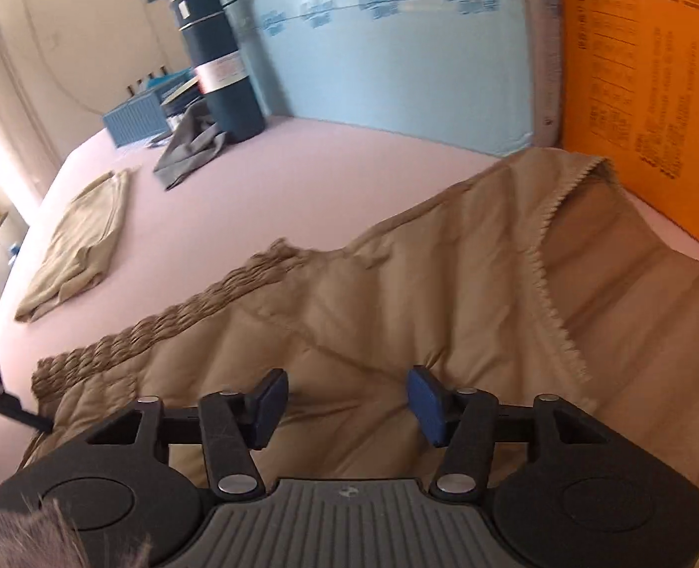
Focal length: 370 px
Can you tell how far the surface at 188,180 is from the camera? 40.6 centimetres
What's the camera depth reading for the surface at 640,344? 13.2 centimetres
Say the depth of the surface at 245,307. 19.8 centimetres
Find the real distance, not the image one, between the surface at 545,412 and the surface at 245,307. 15.9 centimetres
